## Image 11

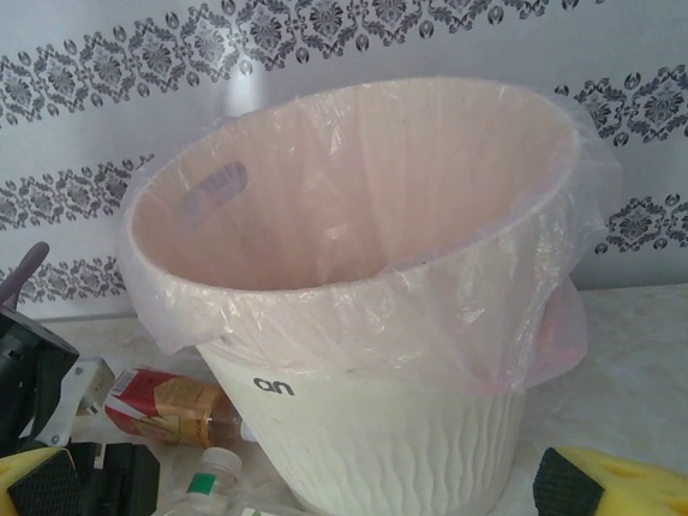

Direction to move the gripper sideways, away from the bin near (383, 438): left.
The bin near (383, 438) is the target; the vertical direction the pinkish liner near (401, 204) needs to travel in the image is down.
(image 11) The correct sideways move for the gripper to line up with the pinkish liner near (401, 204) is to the right.
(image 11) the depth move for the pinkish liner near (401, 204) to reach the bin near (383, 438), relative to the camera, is closer
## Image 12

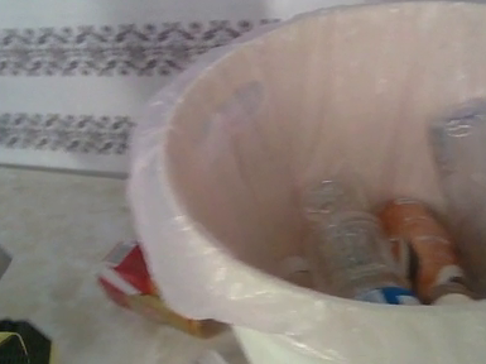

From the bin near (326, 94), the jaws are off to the left as seen in the photo.
